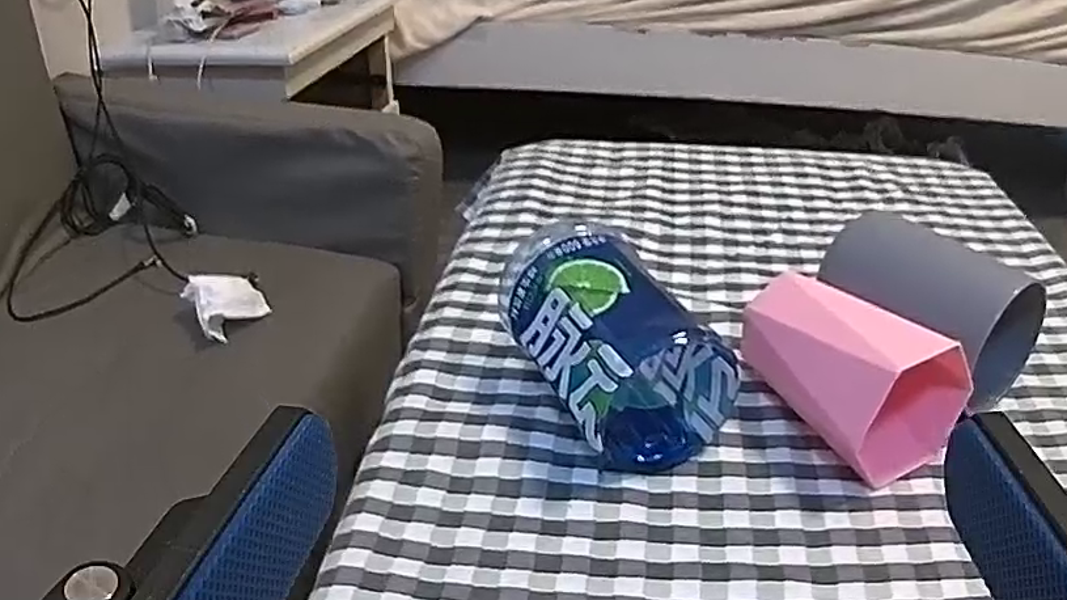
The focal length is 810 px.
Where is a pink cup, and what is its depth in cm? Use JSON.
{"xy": [875, 383], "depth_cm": 29.5}
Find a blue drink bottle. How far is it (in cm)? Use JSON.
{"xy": [650, 383], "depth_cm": 29.8}
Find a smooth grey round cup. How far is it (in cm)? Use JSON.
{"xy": [881, 258], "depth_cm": 37.6}
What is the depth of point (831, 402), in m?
0.311
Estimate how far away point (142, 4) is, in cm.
120.1
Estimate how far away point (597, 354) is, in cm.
30.3
